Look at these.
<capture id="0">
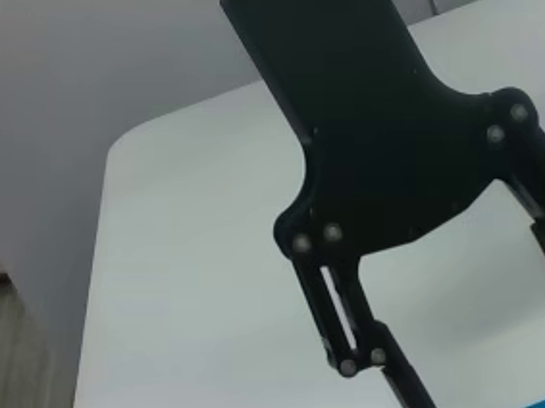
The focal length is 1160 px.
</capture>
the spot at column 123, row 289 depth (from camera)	591 mm
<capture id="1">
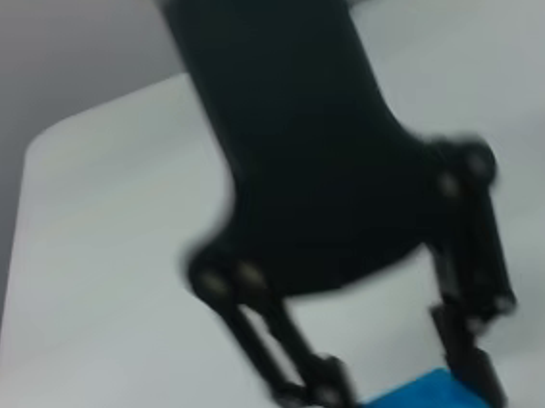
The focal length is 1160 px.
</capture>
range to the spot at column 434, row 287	470 mm
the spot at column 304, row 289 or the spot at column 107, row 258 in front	The spot at column 304, row 289
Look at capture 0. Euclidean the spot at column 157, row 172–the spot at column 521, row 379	307 mm
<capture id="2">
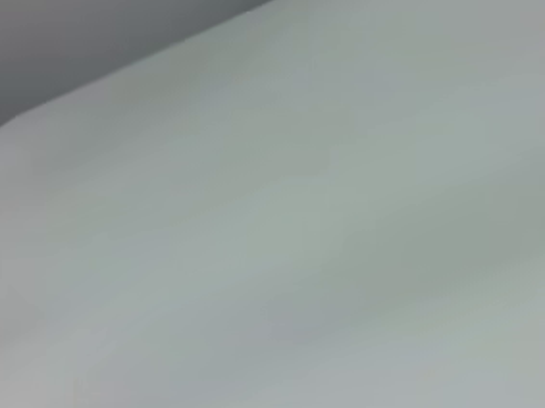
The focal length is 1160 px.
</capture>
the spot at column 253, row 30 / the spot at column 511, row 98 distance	218 mm
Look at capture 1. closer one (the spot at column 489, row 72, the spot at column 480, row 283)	The spot at column 480, row 283
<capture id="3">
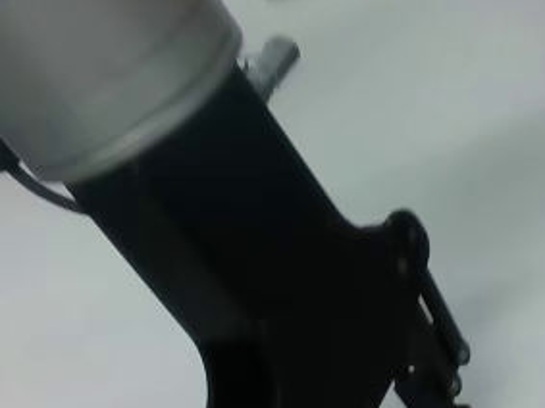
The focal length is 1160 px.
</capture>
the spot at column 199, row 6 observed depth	232 mm
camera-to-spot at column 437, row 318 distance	319 mm
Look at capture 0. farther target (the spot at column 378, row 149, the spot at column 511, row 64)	The spot at column 511, row 64
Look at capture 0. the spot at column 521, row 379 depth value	435 mm
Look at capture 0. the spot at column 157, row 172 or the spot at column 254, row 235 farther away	The spot at column 157, row 172
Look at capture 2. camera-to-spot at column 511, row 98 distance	534 mm
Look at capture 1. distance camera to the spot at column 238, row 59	304 mm
